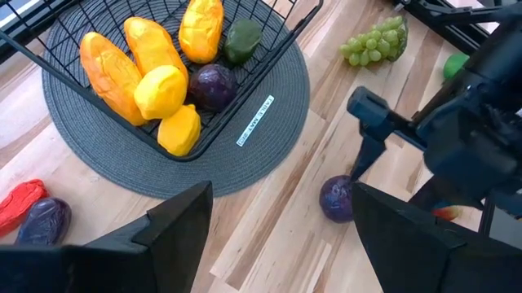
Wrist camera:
Prompt: Claim one: the red chili located at (29,191) sits left of the plum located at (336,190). Claim two: the red chili located at (29,191) sits right of the plum. Which claim is false, the second claim or the first claim?
Response: the second claim

Prompt: To shrink the gap between the red chili located at (29,191) and the plum, which way in the picture should the red chili located at (29,191) be slid, left or right?
Response: right

